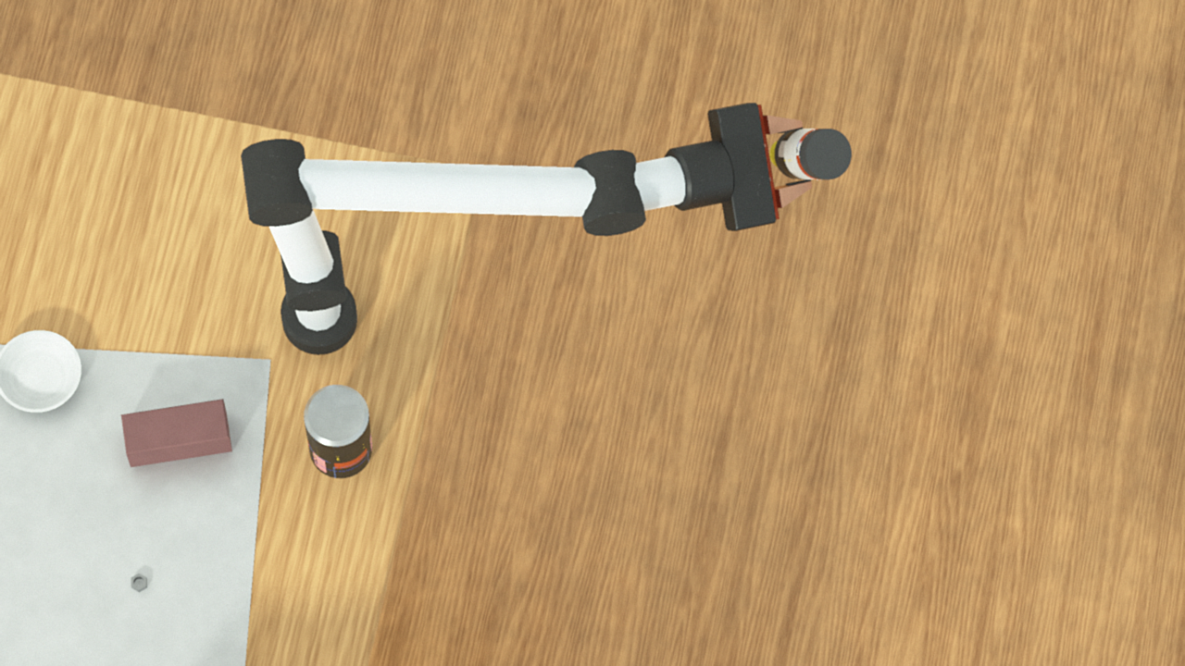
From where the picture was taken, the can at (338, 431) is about 3.62 metres away.
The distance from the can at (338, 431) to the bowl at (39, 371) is 0.36 metres.
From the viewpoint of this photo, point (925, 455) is 4.70 metres away.
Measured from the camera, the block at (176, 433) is 3.69 metres away.
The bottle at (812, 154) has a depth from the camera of 3.49 metres.
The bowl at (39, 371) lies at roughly 3.76 metres from the camera.
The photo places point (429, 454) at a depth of 4.68 metres.
